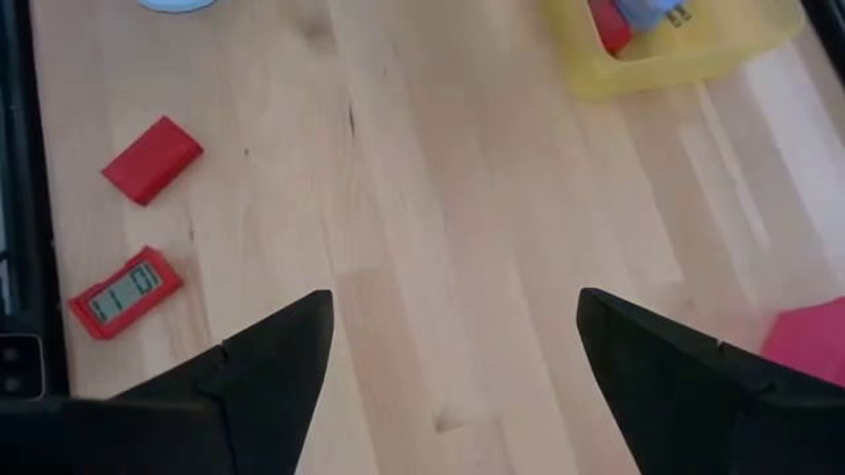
Looking at the image, the red digital clock near (x=115, y=302) is positioned relative to the red block near (x=163, y=151) in this vertical direction: down.
Direction to move the gripper sideways, away from the red block near (x=163, y=151): right.
Centring the red digital clock near (x=115, y=302) horizontally in the photo means moving it to the right.
